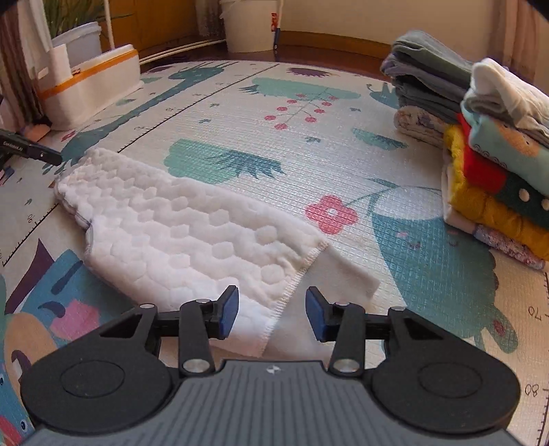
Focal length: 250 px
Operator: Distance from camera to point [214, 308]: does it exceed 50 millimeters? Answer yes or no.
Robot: yes
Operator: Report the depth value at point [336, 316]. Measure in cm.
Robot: Roughly 9.9 centimeters from the viewpoint.
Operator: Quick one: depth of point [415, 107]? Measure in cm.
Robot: Approximately 39.0 centimeters.
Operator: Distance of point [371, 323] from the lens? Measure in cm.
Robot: About 8.6 centimeters.
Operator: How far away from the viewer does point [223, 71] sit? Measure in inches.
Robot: Looks like 30.9 inches.
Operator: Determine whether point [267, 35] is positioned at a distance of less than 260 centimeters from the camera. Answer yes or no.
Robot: yes
